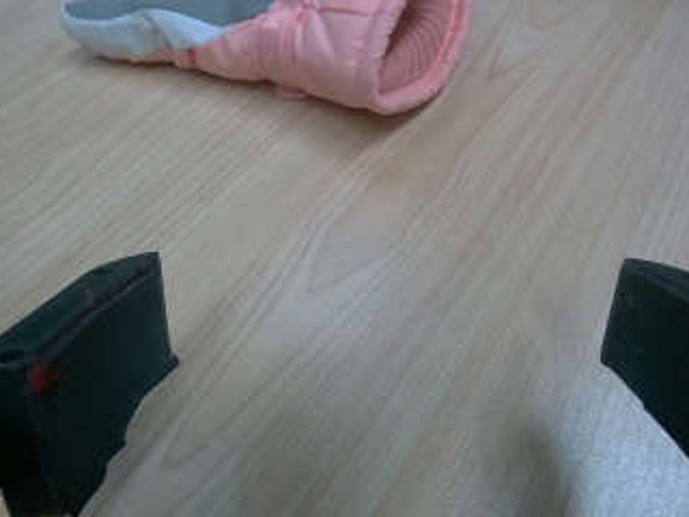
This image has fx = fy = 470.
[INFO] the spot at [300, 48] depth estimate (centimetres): 17.6
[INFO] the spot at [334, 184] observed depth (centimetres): 16.9
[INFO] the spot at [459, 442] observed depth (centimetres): 11.2
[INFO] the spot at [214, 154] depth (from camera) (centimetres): 18.6
